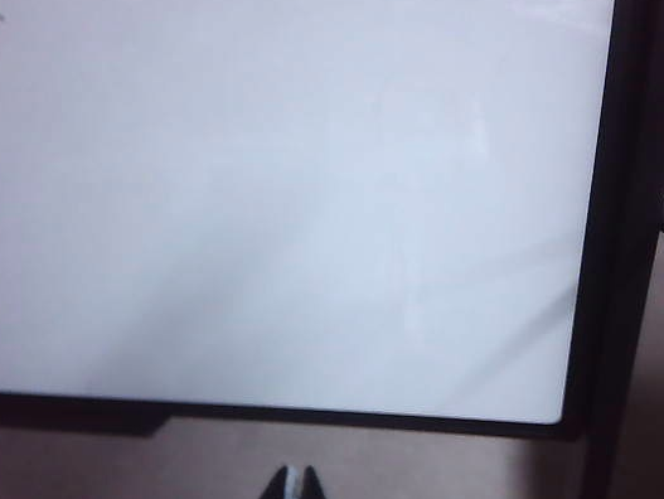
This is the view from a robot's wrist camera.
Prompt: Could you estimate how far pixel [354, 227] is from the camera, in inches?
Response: 15.2 inches

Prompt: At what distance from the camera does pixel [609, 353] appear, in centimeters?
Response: 37.6 centimeters

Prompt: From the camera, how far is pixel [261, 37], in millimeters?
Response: 344 millimeters

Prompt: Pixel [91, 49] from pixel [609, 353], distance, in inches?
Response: 15.2 inches

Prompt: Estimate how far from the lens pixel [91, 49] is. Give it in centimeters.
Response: 36.6 centimeters

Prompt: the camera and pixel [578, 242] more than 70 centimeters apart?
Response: no

